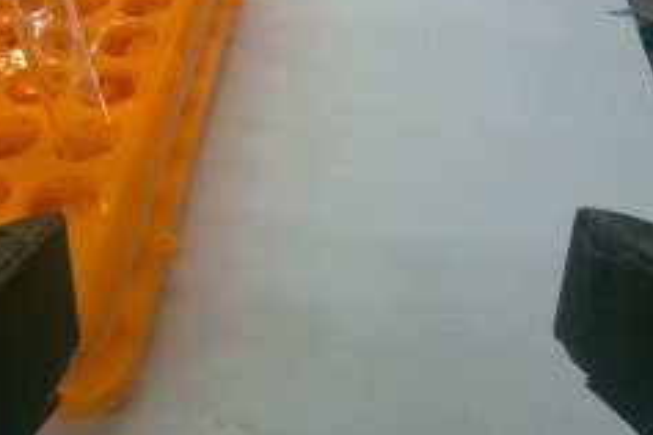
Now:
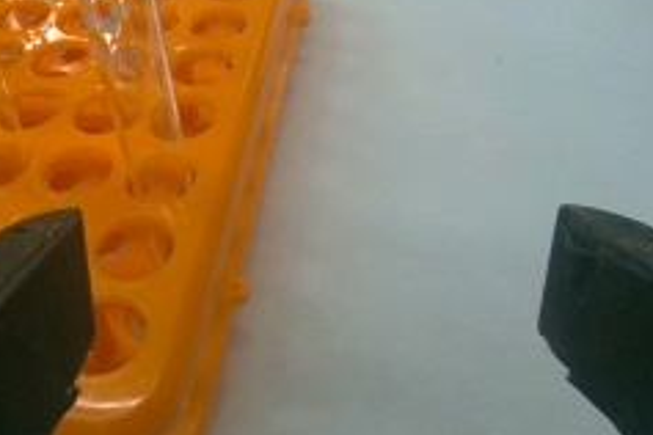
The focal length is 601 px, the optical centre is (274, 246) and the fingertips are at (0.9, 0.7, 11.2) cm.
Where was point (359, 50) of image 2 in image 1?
[293, 30]
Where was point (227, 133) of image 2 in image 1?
[149, 104]
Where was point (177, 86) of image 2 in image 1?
[104, 60]
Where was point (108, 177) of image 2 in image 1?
[37, 142]
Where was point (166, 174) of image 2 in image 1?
[92, 138]
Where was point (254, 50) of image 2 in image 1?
[178, 29]
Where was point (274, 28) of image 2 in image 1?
[201, 8]
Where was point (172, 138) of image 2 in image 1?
[97, 107]
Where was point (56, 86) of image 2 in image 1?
out of view
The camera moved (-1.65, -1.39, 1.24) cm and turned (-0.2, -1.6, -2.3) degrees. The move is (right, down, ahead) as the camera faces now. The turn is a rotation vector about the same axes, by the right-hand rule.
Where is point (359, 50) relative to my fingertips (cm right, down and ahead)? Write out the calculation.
In image 1: (293, 30)
Lens distortion: small
Corrected for the turn = (293, 30) rotated by (0.2, 1.6, 2.3) degrees = (319, 29)
Parallax in x = 319 - 359 = -40 px
Pixels from centre = 319 - 274 = 45 px
Depth = (focal length × move right - pixels from centre × move ahead) / parallax = (601 × (-1.65) - 45 × 1.24) / (-40) = (-991.65 - 55.8) / (-40) = -1047.45 / (-40) = 26.2 cm
Right of the camera = (x - centre x) × depth / focal length = (359 - 274) × 26.2 / 601 = 3.7 cm
Down from the camera = (y - centre y) × depth / focal length = (50 - 246) × 26.2 / 601 = -8.5 cm
From the fingertips = (right, down, depth) - fingertips = (3.7, -8.5, 26.2) - (0.9, 0.7, 11.2) = (2.8, -9.2, 15.0) cm
Would closing now pinch that exact spot? no
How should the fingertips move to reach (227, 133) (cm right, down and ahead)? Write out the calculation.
In image 1: (149, 104)
Lens distortion: small
Corrected for the turn = (149, 104) rotated by (0.2, 1.6, 2.3) degrees = (172, 98)
Parallax in x = 172 - 227 = -55 px
Pixels from centre = 172 - 274 = -102 px
Depth = (focal length × move right - pixels from centre × move ahead) / parallax = (601 × (-1.65) - (-102) × 1.24) / (-55) = (-991.65 - (-126.48)) / (-55) = -865.17 / (-55) = 15.7 cm
Right of the camera = (x - centre x) × depth / focal length = (227 - 274) × 15.7 / 601 = -1.2 cm
Down from the camera = (y - centre y) × depth / focal length = (133 - 246) × 15.7 / 601 = -3.0 cm
From the fingertips = (right, down, depth) - fingertips = (-1.2, -3.0, 15.7) - (0.9, 0.7, 11.2) = (-2.1, -3.7, 4.5) cm
Would closing now pinch that exact spot? no
